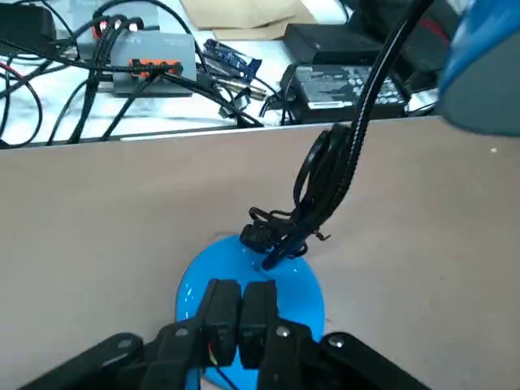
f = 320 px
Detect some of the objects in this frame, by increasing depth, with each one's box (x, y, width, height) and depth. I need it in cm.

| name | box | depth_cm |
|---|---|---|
| blue desk lamp | [176, 0, 344, 390] | 10.0 |
| black cable | [240, 0, 194, 269] | 18.2 |
| black cable | [67, 15, 62, 129] | 30.5 |
| black cable | [101, 74, 57, 67] | 31.2 |
| black cable | [162, 74, 101, 53] | 34.0 |
| gray metal box | [110, 31, 87, 65] | 34.4 |
| black power adapter | [0, 3, 56, 53] | 34.4 |
| black power adapter | [283, 24, 99, 41] | 45.7 |
| black cable | [405, 102, 31, 16] | 54.0 |

